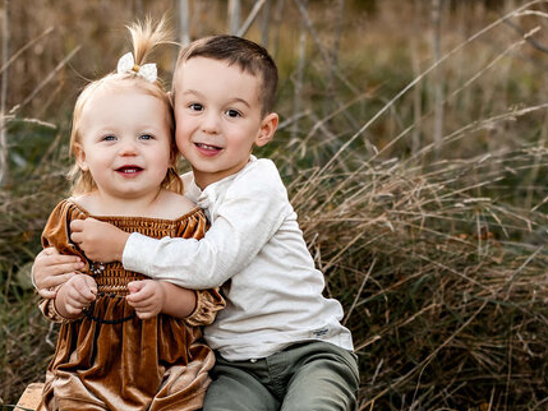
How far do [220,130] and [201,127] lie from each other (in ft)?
0.13

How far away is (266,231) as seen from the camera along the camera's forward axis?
8.07 ft

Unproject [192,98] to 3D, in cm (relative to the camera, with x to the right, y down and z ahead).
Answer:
(-17, -22, 250)

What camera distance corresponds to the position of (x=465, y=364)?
10.8 ft

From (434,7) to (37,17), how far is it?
6.56ft

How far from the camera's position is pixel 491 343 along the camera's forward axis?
10.8 feet

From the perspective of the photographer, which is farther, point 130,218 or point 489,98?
point 489,98

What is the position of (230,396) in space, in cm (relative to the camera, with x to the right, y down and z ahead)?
(-9, 37, 238)

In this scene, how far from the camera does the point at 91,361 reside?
2.41m

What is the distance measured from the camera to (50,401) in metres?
2.41

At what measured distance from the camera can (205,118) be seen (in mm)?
2487

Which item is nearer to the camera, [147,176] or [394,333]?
[147,176]

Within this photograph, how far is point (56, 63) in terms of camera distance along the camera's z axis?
4984 millimetres

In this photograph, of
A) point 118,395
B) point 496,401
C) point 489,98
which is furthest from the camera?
point 489,98

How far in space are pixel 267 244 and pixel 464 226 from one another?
1.34 meters

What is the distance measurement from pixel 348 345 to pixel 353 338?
70cm

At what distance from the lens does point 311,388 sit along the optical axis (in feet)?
7.76

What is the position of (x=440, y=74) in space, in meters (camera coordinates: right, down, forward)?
(0.71, -0.56, 5.32)

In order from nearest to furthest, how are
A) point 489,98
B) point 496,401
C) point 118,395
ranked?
point 118,395, point 496,401, point 489,98

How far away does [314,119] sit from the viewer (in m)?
4.14

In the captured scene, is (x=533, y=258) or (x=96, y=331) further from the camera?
(x=533, y=258)

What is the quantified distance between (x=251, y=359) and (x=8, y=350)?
0.86 meters

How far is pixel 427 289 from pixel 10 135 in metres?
1.67
